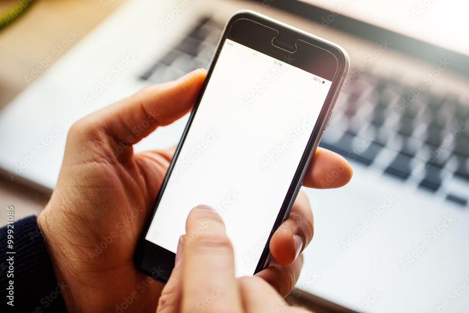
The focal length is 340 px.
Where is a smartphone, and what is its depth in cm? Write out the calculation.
Pixel: (247, 140)
Endpoints: (166, 281), (301, 31)
Apparent size = sqrt((301 - 166)^2 + (281 - 31)^2) = 284 px
Actual size ≈ 13.3 cm
Distance from the camera = focal length * actual size / apparent size = 340 * 13.3 / 284 = 15.9 cm
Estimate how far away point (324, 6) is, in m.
0.20
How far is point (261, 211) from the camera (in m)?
0.16
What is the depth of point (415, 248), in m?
0.17
